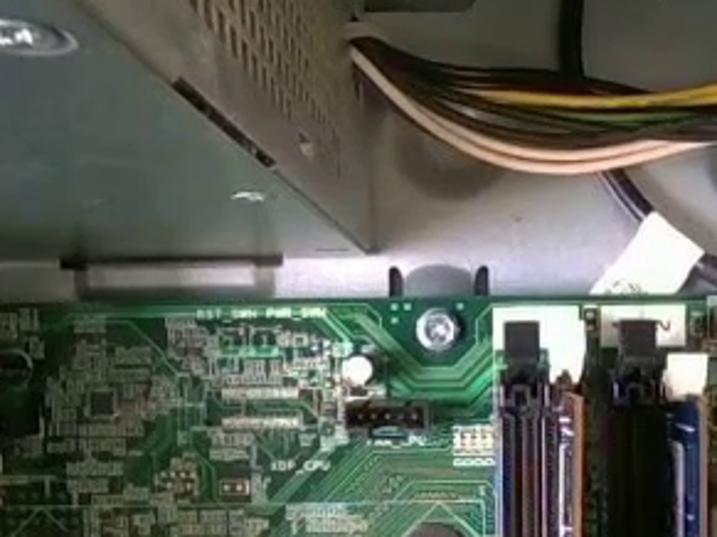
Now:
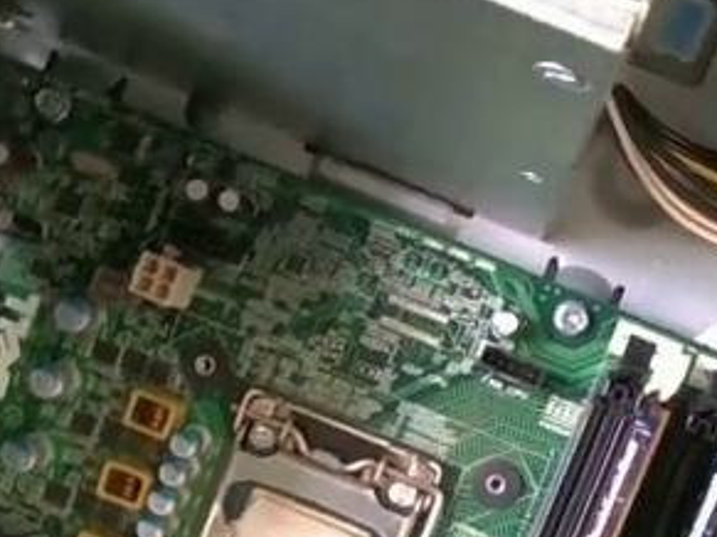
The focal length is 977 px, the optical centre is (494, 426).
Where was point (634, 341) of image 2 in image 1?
[511, 328]
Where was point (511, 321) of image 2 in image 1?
[362, 366]
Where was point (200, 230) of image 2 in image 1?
out of view
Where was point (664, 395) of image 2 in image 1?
[573, 375]
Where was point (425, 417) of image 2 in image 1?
[320, 513]
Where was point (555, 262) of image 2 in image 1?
[397, 272]
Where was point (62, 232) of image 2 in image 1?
out of view
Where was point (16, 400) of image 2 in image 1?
out of view
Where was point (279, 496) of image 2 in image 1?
out of view
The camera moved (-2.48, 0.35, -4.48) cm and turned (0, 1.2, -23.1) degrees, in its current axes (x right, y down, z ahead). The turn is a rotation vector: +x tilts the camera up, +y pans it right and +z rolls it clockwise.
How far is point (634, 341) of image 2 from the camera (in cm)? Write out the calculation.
Match in image 1: (511, 328)
Lens distortion: small
Corrected for the turn = (511, 328) rotated by (0, -1.2, 23.1) degrees = (528, 339)
Shift in x = 528 − 634 = -106 px
Pixels from centre = 528 − 494 = 34 px
Depth = (focal length × move right − pixels from centre × move ahead) / shift = (977 × (-2.48) − 34 × (-4.48)) / (-106) = (-2422.96 − (-152.32)) / (-106) = -2270.64 / (-106) = 21.4 cm
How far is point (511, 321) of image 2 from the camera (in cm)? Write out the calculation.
Match in image 1: (362, 366)
Lens distortion: small
Corrected for the turn = (362, 366) rotated by (0, -1.2, 23.1) degrees = (376, 315)
Shift in x = 376 − 511 = -135 px
Pixels from centre = 376 − 494 = -118 px
Depth = (focal length × move right − pixels from centre × move ahead) / shift = (977 × (-2.48) − (-118) × (-4.48)) / (-135) = (-2422.96 − 528.64) / (-135) = -2951.6 / (-135) = 21.9 cm
